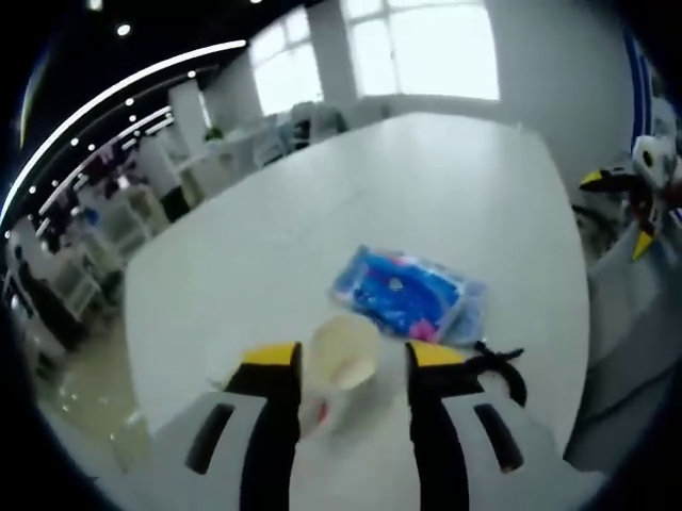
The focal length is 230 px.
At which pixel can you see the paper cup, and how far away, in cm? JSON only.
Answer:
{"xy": [343, 351], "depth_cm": 18.2}

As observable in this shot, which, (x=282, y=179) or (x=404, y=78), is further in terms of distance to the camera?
(x=404, y=78)

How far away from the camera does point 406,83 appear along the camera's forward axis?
6.674ft

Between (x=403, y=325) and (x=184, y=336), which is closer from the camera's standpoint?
(x=403, y=325)

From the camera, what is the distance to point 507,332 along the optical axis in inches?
9.14

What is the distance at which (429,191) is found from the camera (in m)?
0.54

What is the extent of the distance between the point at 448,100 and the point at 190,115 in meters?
5.03

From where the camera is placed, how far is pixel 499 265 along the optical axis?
32.1 centimetres

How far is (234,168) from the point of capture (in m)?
1.25

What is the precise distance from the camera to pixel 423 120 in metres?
1.40

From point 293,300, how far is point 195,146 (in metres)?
5.36

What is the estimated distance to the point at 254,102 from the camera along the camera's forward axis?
3.62 meters

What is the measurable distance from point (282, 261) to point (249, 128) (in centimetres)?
242.2

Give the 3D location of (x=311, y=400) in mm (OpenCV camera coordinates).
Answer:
(-29, 111, 139)

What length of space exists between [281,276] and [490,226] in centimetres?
42.0

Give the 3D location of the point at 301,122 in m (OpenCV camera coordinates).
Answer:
(-0.596, -1.535, 2.372)

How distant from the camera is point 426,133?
3.437 feet
